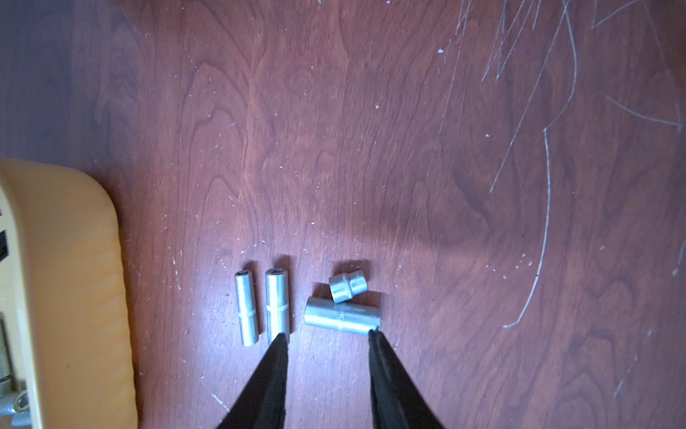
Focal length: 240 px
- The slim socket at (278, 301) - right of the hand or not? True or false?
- False.
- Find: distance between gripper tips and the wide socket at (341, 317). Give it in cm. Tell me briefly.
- The fingertips are 5.4 cm from the wide socket at (341, 317).
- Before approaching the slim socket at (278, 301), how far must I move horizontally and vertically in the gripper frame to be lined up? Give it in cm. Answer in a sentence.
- It's 3.7 cm left and 3.0 cm down in the gripper's frame.
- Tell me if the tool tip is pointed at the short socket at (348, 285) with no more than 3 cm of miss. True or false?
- True.
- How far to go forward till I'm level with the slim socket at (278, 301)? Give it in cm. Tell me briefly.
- I'd say 5.2 cm.
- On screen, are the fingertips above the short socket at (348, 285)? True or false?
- False.
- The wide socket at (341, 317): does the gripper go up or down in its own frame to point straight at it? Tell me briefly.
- The gripper should go down.
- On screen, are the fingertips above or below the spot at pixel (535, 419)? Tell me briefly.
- In the photo, the fingertips are above the spot at pixel (535, 419).
